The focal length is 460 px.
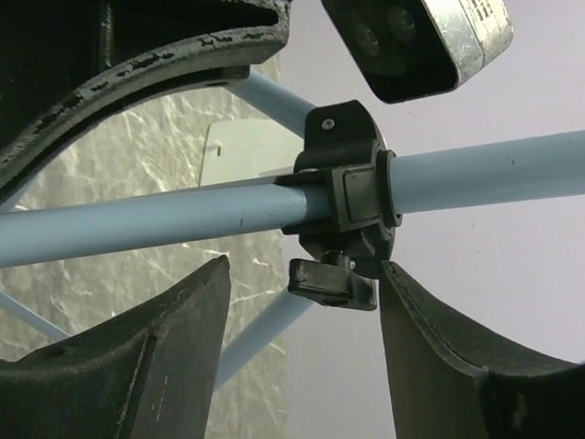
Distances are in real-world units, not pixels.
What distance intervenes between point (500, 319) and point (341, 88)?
41.9 cm

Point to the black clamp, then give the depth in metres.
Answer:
(351, 190), 0.131 metres

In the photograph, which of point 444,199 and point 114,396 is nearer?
point 114,396

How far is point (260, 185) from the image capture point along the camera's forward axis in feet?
0.438

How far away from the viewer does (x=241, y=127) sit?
0.535m

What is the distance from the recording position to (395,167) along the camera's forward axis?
14.1 cm

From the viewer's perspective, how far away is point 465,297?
608 millimetres

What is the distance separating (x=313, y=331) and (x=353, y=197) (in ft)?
1.876

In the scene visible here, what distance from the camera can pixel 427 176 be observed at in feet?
0.448

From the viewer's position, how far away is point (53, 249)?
0.114 metres

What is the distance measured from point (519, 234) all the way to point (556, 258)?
0.176 ft

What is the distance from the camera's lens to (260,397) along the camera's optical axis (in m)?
0.598

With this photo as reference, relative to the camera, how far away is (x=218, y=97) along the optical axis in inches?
22.74

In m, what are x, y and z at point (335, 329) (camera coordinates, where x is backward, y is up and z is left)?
(-0.666, -0.159, -0.062)

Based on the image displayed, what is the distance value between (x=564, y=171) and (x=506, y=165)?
0.59 inches

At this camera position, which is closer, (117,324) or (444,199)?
(117,324)

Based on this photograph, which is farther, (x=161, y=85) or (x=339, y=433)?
(x=339, y=433)

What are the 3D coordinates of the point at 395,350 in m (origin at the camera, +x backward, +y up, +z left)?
(-0.116, -0.033, -0.026)
